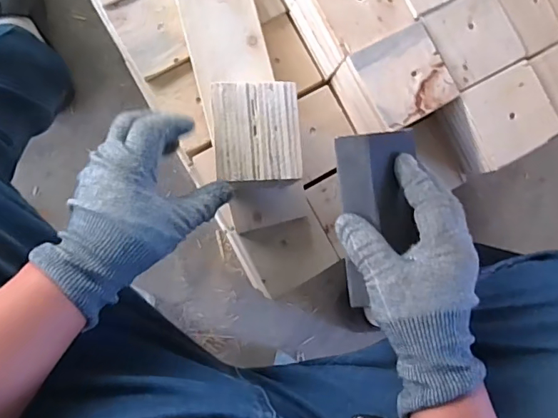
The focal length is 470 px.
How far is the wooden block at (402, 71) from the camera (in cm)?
52.9
